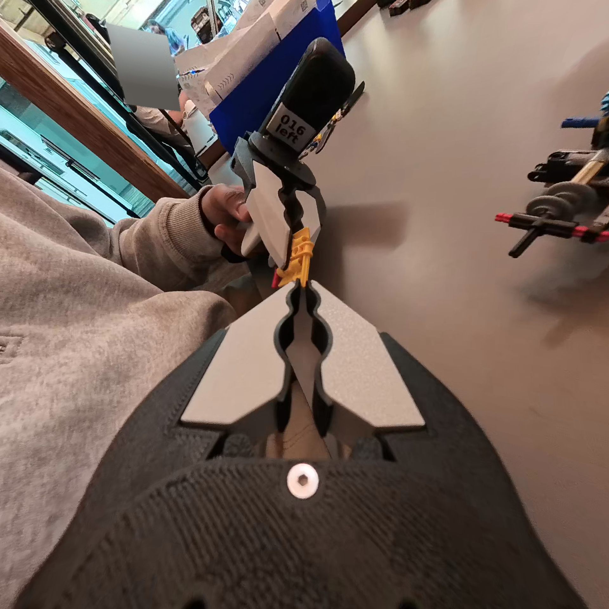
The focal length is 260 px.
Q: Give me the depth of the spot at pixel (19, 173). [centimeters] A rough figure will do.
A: Around 52 centimeters.
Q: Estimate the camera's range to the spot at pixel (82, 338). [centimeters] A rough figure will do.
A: It's 21 centimeters away.
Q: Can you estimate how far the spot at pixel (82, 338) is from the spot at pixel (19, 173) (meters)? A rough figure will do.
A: Around 0.59 meters.
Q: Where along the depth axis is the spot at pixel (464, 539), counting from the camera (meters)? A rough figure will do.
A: About 0.04 meters.
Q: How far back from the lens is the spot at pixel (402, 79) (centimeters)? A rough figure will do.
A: It's roughly 35 centimeters from the lens.
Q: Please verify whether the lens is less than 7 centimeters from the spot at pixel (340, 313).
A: no
